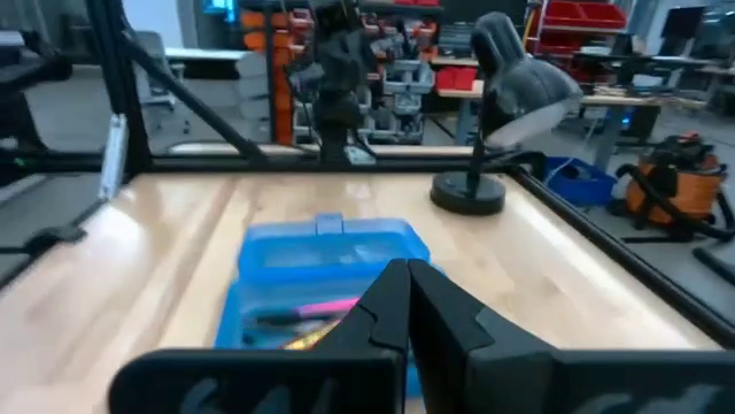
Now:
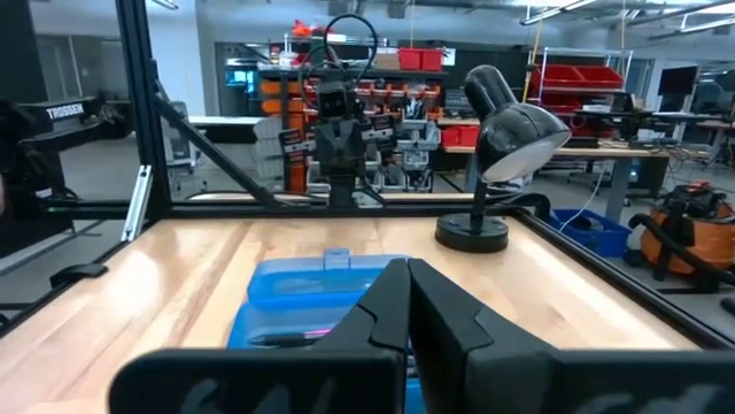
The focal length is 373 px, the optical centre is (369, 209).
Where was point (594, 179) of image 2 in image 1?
[585, 126]
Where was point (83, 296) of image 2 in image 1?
[62, 263]
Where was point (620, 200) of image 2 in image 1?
[609, 148]
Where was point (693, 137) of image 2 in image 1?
[688, 82]
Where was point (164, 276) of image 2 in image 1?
[148, 241]
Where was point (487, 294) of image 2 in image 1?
[482, 263]
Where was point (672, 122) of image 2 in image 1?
[670, 67]
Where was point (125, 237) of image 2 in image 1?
[103, 194]
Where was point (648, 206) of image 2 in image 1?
[636, 155]
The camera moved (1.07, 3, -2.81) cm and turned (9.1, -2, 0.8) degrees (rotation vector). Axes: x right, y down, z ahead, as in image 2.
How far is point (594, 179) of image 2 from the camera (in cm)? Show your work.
Match in image 1: (585, 126)
Lens distortion: small
Corrected for the turn = (585, 126) rotated by (-9.1, 2, -0.8) degrees = (597, 182)
Shift in x = 597 - 594 = 3 px, too small to triangulate
Depth by eye ≈ 386.1 cm
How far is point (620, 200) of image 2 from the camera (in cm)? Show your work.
Match in image 1: (609, 148)
Lens distortion: small
Corrected for the turn = (609, 148) rotated by (-9.1, 2, -0.8) degrees = (624, 204)
Shift in x = 624 - 620 = 4 px, too small to triangulate
Depth by eye ≈ 294.0 cm
